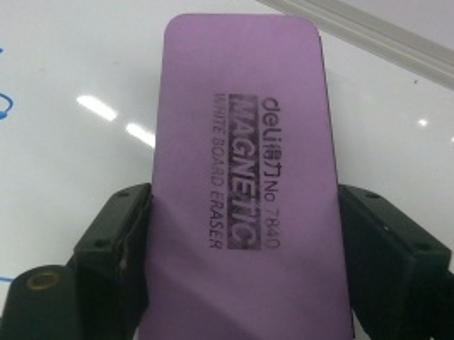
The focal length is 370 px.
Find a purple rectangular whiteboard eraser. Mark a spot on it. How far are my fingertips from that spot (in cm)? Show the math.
Where the fingertips would meet: pixel (235, 216), depth ≈ 11.2 cm
Purple rectangular whiteboard eraser: pixel (244, 328), depth ≈ 8.1 cm
Forward = object depth - fingertip depth = 8.1 - 11.2 = -3.1 cm
Right of the fingertips ≈ 0.0 cm
Down from the fingertips ≈ 2.3 cm
Distance = sqrt(forward^2 + right^2 + down^2) = sqrt((-3.1)^2 + 0.0^2 + 2.3^2) = 3.9 cm
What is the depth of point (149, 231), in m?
0.088
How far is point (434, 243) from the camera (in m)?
0.067
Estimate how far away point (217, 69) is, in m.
0.101
